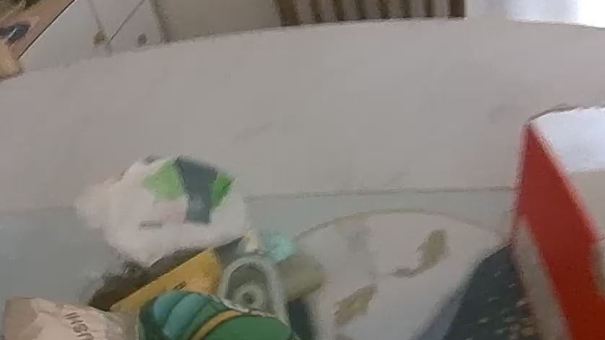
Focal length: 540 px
Before I do anything, I need to know how wide the white plastic bag at [167, 205] is.
A) 2.8 centimeters
B) 4.3 centimeters
C) 6.5 centimeters
C
From where this photo was taken, how far away is the white plastic bag at [167, 205]?
A) 55.1 centimeters
B) 35.2 centimeters
C) 135.1 centimeters
D) 86.2 centimeters
B
